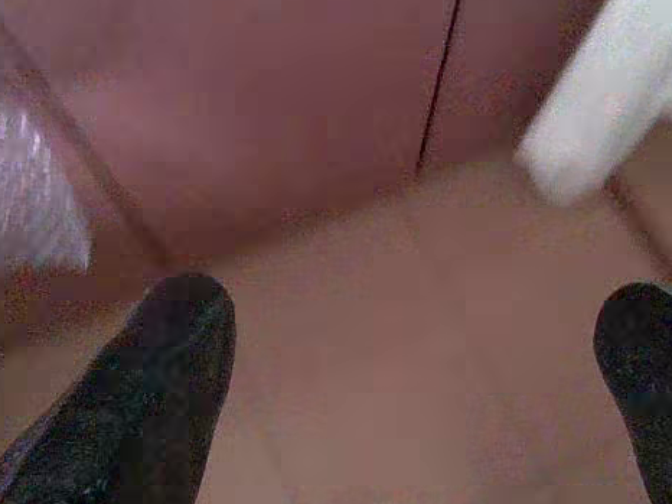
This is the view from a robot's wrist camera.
Q1. Using depth, how far is the hanging white towel at pixel (646, 62) from the point at (95, 396)? Give it in cm. Format: JSON
A1. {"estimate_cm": 58.4}

Q2. How far from the camera would you say the point at (95, 396) is? Give it in cm. Format: JSON
A2. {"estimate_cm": 6.7}

Q3. Okay, the point at (649, 226) versus the hanging white towel at pixel (646, 62): which one's closer to the camera? Format: JSON
A3. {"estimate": "hanging white towel at pixel (646, 62)"}

